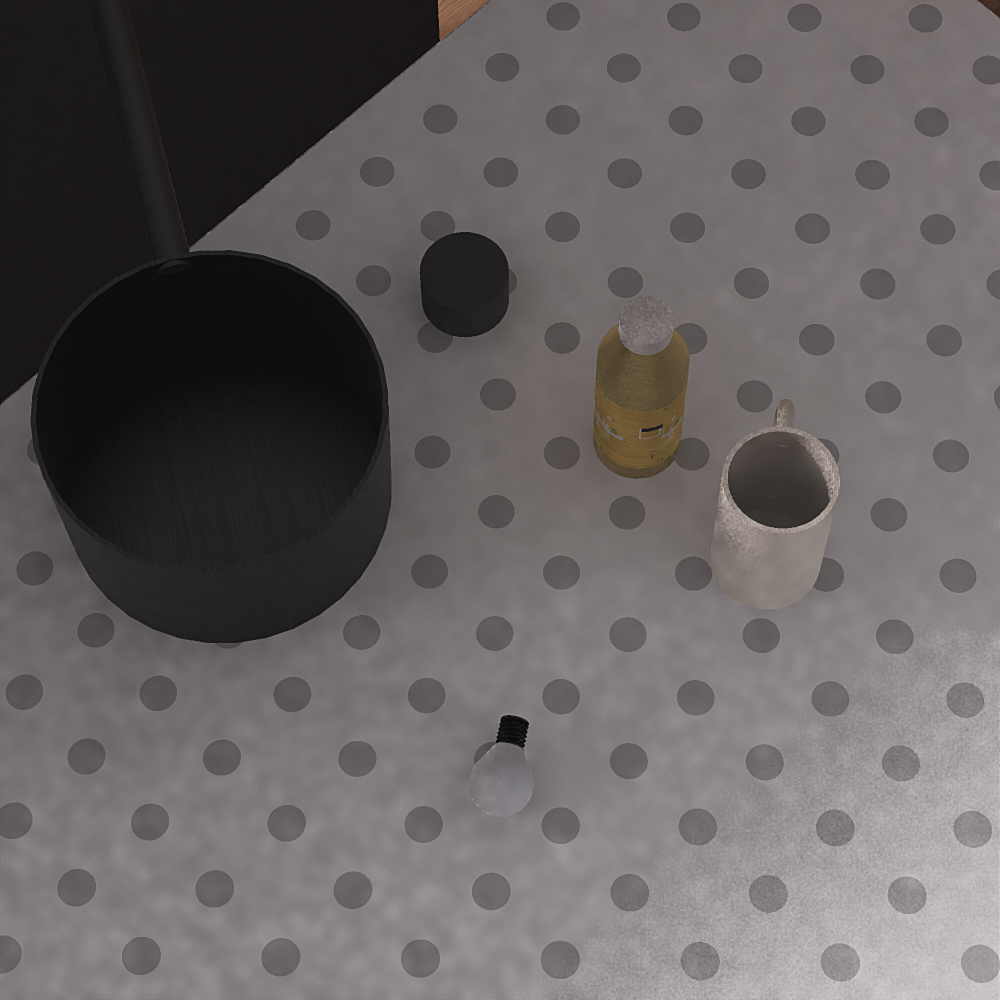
From the lens, the spot at pixel (95, 522) is about 168 cm away.
The spot at pixel (271, 344) lies at a distance from the pot at (210, 418) of about 6 cm.
The bottle at (640, 390) lies at roughly 160 cm from the camera.
